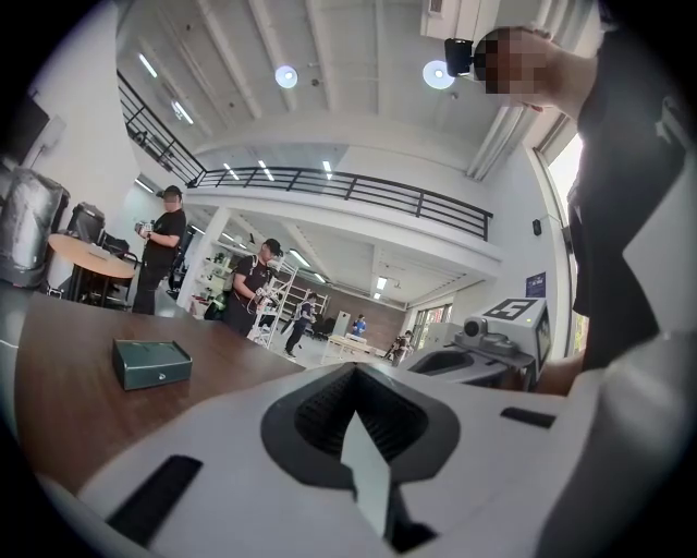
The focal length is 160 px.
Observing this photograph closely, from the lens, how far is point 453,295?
3.402 m

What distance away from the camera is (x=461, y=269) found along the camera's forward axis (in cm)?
232.7

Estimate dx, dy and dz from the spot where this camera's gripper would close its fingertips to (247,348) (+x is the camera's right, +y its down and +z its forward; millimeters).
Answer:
(-654, 372, 775)

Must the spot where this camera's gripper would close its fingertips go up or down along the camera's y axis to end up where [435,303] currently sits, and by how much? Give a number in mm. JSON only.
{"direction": "down", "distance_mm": 632}

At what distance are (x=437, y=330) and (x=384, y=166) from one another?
342.0cm

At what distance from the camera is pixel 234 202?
277.6cm

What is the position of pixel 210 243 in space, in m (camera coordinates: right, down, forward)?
(-2.784, -0.727, 2.638)

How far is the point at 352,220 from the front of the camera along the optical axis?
2401mm

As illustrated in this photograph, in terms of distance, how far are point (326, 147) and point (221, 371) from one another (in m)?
6.021

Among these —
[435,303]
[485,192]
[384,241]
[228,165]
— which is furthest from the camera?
[228,165]

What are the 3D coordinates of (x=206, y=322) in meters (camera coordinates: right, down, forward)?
(-1.024, 0.296, 0.922)

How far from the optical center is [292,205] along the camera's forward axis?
8.484ft

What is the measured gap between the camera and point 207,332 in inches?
31.06

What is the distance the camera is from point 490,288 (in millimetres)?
2160

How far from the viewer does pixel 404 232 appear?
2.286m

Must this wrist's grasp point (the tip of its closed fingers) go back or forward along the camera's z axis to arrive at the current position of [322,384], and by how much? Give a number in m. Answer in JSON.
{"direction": "back", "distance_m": 0.025}

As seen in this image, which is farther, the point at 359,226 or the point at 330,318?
the point at 330,318

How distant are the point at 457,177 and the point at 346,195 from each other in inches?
97.08

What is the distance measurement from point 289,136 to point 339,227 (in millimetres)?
3671

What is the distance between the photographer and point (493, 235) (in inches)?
91.73

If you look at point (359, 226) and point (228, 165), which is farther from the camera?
point (228, 165)

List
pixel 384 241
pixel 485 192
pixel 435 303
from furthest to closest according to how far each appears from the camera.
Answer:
1. pixel 435 303
2. pixel 485 192
3. pixel 384 241

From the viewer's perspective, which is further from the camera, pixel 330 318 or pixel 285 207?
pixel 330 318

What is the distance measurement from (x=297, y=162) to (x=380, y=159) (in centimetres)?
371.5

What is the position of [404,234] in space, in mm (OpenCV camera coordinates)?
(772, -659, 2277)

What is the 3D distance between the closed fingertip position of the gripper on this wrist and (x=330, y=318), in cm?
644.7

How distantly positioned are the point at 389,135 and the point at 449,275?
3.376m
